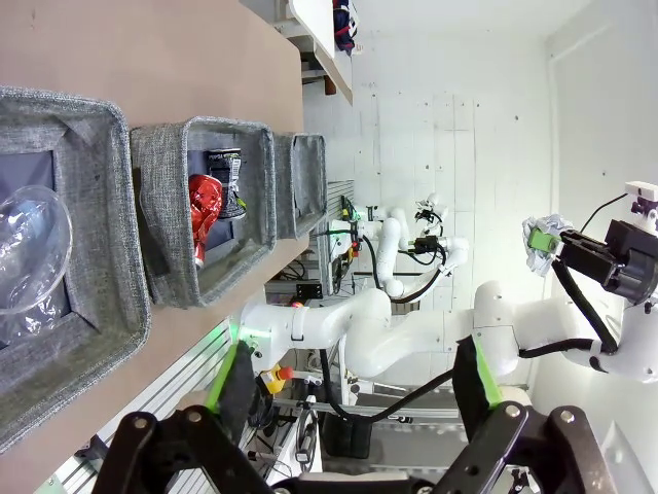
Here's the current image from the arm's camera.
3D dist the spot at pixel (505, 21) to the spot at pixel (56, 68) (m): 3.36
3D dist the spot at pixel (43, 373) to the spot at pixel (543, 170) (m): 3.56
3D dist the spot at pixel (61, 112) to the spot at pixel (594, 382) (m): 3.15
closer to camera (the spot at pixel (505, 21) vs the spot at pixel (56, 68)): spot at pixel (56, 68)
range to the spot at pixel (543, 170) (m): 2.94
closest between the spot at pixel (373, 250) and the spot at pixel (43, 373): spot at pixel (43, 373)
